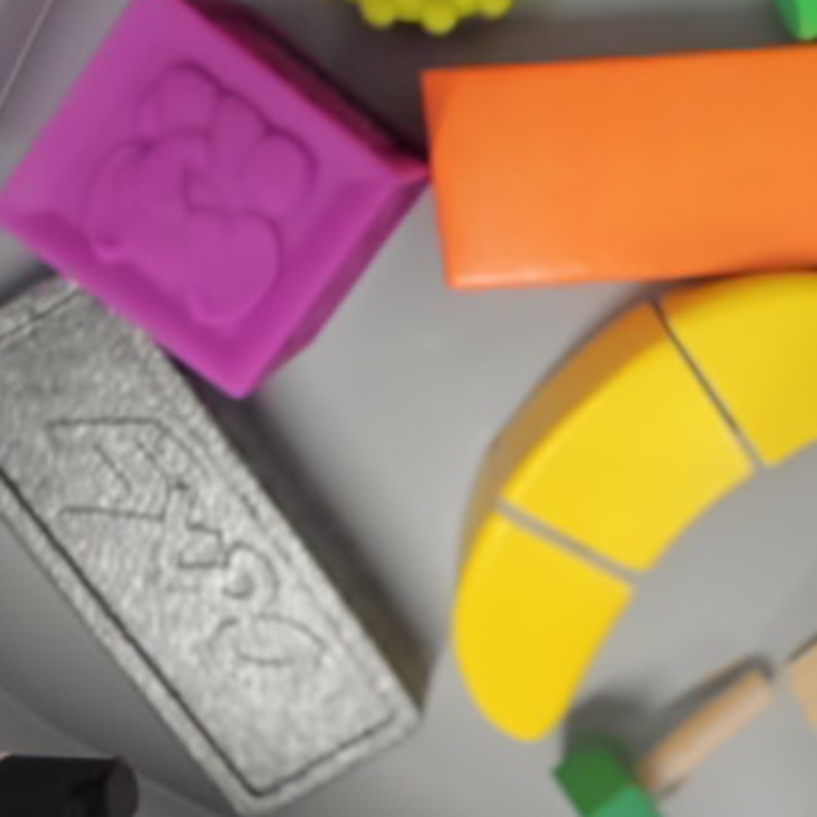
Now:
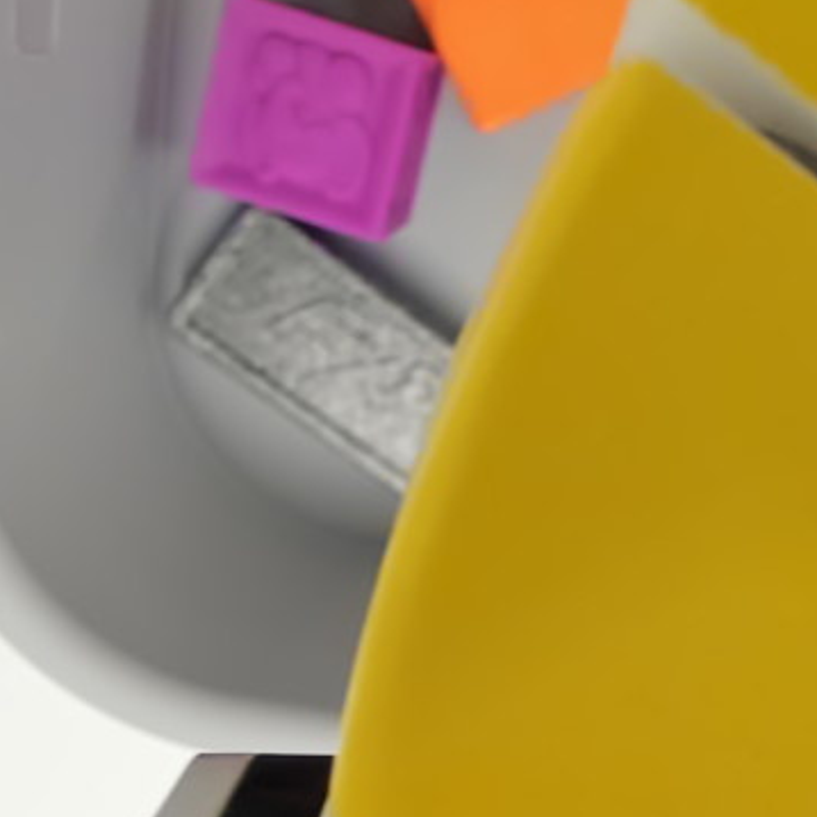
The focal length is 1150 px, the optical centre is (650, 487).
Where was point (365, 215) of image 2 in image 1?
[239, 351]
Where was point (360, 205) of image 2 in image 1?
[236, 338]
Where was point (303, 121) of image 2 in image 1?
[193, 200]
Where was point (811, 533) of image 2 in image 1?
out of view
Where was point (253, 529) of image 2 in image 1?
out of view
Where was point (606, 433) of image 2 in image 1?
out of view
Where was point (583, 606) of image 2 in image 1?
out of view
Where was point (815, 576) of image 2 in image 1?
out of view
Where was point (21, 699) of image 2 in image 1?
out of view
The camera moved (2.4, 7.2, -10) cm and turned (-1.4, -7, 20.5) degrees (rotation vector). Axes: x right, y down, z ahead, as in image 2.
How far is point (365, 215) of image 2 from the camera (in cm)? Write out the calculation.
In image 1: (239, 351)
Lens distortion: small
Without the rotation = (239, 351) rotated by (1.4, 7, -20.5) degrees = (363, 452)
Shift in y = 452 - 215 = 237 px
Pixels from centre = 452 - 487 = -35 px
Depth = (focal length * move down - pixels from centre * move ahead) / shift = (1150 * 7.2 - (-35) * (-10)) / 237 = (8280 - 350) / 237 = 7930 / 237 = 33.5 cm
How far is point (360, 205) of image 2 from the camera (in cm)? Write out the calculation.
In image 1: (236, 338)
Lens distortion: small
Without the rotation = (236, 338) rotated by (1.4, 7, -20.5) degrees = (356, 441)
Shift in y = 441 - 205 = 236 px
Pixels from centre = 441 - 487 = -46 px
Depth = (focal length * move down - pixels from centre * move ahead) / shift = (1150 * 7.2 - (-46) * (-10)) / 236 = (8280 - 460) / 236 = 7820 / 236 = 33.1 cm
